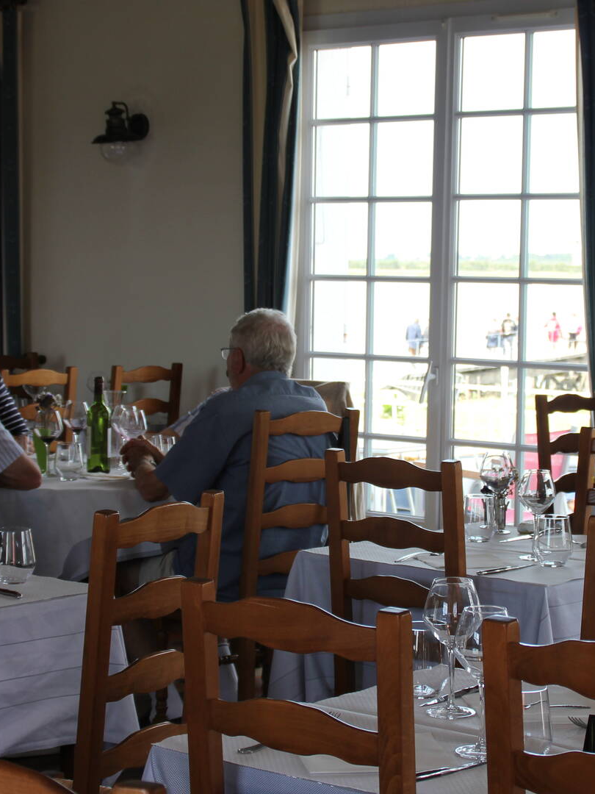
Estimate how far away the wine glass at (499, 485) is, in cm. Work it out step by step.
Opposite edges: (508, 456), (497, 533)
Physical size ≈ 22.6 cm
Size in pixels = √((508 - 497)² + (533 - 456)²) = 78 px
Focal length ≈ 1280 px
Depth = focal length × physical size / size in pixels = 1280 × 22.6 / 78 = 370.9 cm
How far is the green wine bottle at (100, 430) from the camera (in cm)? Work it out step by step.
Opposite edges: (98, 376), (98, 472)
Physical size ≈ 36.5 cm
Size in pixels = 472 - 376 = 96 px
Depth = focal length × physical size / size in pixels = 1280 × 36.5 / 96 = 486.7 cm
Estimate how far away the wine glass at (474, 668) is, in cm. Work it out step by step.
Opposite edges: (486, 605), (462, 757)
Physical size ≈ 25.4 cm
Size in pixels = √((486 - 462)² + (757 - 605)²) = 154 px
Depth = focal length × physical size / size in pixels = 1280 × 25.4 / 154 = 211.1 cm
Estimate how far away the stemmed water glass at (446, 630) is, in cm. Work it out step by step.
Opposite edges: (452, 577), (446, 719)
Physical size ≈ 23.7 cm
Size in pixels = √((452 - 446)² + (719 - 577)²) = 142 px
Depth = focal length × physical size / size in pixels = 1280 × 23.7 / 142 = 213.6 cm
